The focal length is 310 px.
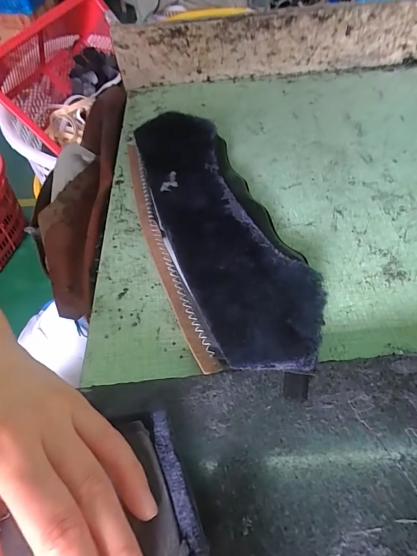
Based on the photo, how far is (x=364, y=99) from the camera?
39.7 centimetres

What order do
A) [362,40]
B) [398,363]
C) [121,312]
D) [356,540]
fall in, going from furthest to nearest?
[362,40] > [121,312] > [398,363] > [356,540]

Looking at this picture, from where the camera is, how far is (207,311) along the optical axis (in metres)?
0.222

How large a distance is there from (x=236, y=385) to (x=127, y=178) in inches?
9.94

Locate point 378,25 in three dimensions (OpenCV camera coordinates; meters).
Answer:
(0.219, -0.326, 0.402)

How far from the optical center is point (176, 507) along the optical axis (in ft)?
0.504

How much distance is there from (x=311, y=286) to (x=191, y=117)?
0.251 metres

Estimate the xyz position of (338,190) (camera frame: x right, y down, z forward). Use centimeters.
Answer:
(13.2, -8.9, 31.4)

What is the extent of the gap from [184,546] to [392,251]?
25.8cm

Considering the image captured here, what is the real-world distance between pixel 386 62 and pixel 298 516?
1.795 ft

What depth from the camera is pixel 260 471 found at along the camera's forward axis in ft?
0.554

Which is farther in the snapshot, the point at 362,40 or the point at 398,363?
the point at 362,40

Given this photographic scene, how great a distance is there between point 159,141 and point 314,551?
354 millimetres

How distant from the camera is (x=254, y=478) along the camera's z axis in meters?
0.167

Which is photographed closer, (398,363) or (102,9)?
(398,363)

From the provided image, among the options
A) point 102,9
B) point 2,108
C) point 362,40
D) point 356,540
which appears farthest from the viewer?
point 102,9

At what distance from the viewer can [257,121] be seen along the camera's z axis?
15.09 inches

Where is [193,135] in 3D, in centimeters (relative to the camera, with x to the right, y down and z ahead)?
(-1.7, -15.5, 33.8)

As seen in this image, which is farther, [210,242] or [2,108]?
[2,108]

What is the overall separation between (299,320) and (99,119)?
1.222ft

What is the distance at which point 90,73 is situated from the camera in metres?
0.860

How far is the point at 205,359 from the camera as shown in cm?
20.9

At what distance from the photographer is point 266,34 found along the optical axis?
0.404 metres
